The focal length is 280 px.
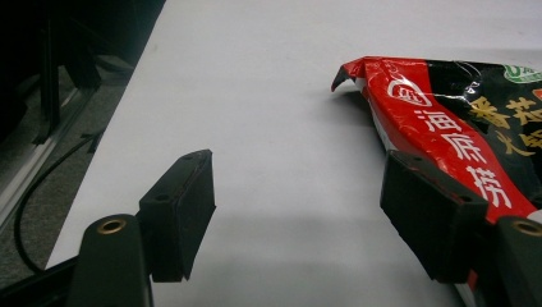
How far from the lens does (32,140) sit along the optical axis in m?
0.85

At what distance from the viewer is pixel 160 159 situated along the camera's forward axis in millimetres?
154

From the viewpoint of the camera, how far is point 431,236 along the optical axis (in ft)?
0.24

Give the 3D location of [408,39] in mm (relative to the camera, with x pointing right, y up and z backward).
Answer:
(135, 114, -272)

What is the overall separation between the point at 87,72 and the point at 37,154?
1.221 ft

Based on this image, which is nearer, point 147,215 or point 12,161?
point 147,215

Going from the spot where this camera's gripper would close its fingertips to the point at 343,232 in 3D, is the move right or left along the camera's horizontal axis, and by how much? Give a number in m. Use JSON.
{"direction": "right", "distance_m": 0.024}

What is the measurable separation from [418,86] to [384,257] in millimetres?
105

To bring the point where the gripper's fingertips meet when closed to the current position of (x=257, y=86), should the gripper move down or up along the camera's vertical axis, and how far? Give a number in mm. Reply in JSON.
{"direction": "up", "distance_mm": 57}

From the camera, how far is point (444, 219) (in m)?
0.07

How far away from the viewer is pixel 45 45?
2.990 ft

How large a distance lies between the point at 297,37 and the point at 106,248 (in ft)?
0.81

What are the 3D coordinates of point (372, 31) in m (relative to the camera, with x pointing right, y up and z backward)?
(0.103, 0.124, -0.280)

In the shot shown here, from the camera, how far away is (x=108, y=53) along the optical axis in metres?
1.05

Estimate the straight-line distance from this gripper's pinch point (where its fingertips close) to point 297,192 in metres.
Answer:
0.03

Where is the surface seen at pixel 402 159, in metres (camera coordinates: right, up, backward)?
(0.042, -0.002, -0.089)

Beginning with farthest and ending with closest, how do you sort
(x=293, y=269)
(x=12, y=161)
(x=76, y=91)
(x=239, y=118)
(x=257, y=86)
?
(x=76, y=91) > (x=12, y=161) > (x=257, y=86) > (x=239, y=118) > (x=293, y=269)

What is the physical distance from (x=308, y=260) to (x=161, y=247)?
0.07m

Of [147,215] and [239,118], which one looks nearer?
[147,215]

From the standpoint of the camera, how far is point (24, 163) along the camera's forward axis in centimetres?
79.2

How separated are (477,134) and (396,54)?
139 millimetres

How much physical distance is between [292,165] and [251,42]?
0.14 m

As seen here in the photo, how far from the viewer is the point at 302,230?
130mm

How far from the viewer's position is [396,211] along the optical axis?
3.53 inches

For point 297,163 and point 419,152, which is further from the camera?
point 297,163

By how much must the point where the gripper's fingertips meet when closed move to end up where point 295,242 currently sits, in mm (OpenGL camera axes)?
(2, -33, -12)

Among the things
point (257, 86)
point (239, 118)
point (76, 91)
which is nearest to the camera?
point (239, 118)
